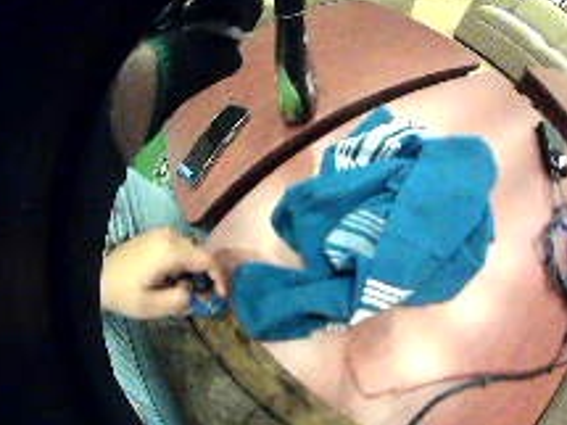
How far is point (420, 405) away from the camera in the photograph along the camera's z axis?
155 millimetres

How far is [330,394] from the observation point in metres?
0.200

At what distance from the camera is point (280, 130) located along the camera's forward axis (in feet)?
1.096

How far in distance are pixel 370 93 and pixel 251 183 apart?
0.236 metres

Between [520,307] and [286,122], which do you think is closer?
[520,307]

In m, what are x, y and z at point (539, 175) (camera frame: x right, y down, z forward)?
(0.416, -0.092, 0.178)

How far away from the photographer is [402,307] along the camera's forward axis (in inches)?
7.92

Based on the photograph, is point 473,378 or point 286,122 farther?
point 286,122

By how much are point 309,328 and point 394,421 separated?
6.43 inches

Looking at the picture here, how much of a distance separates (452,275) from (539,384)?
27.6 centimetres

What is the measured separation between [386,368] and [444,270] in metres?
0.138

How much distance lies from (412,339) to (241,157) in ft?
1.120

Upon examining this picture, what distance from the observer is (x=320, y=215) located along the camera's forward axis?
0.814ft

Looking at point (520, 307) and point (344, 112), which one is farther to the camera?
point (344, 112)

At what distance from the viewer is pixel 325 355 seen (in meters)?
0.215

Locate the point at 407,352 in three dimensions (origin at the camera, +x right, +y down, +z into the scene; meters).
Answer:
(0.123, 0.163, 0.183)

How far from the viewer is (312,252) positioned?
0.243m

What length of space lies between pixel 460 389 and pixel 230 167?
44.1 cm

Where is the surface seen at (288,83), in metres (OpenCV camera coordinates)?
(-0.012, -0.151, 0.244)

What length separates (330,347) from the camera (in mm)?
216

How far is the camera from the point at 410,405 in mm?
161
